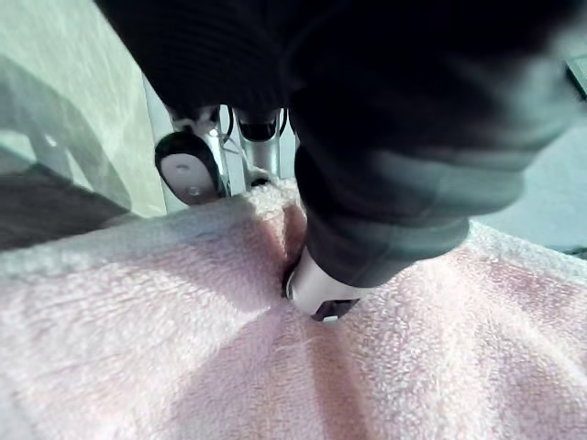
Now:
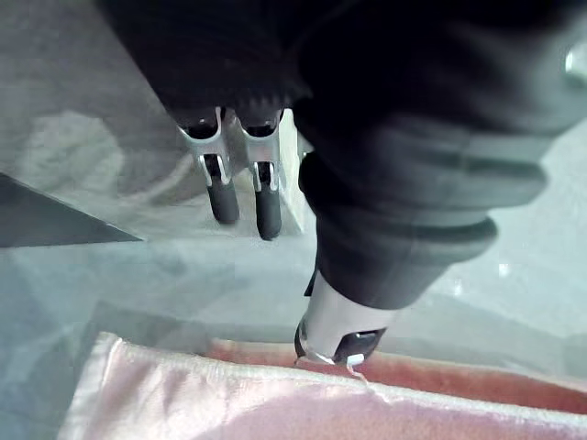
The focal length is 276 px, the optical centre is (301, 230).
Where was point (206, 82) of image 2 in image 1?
on the gripper
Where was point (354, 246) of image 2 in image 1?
on the gripper
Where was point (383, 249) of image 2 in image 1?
on the gripper
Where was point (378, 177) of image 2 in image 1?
on the gripper
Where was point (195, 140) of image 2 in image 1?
moved
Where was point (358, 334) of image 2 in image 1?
on the gripper
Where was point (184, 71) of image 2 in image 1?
on the gripper
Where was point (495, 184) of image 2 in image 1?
on the gripper
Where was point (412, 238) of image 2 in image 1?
on the gripper
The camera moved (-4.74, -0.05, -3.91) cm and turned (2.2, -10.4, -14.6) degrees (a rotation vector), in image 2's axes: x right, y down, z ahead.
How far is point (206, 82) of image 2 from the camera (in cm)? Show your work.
In image 1: it moves with the camera, so can't triangulate
Depth by eye ≈ 8.0 cm
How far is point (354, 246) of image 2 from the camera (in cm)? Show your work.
In image 1: it moves with the camera, so can't triangulate
Depth by eye ≈ 6.6 cm
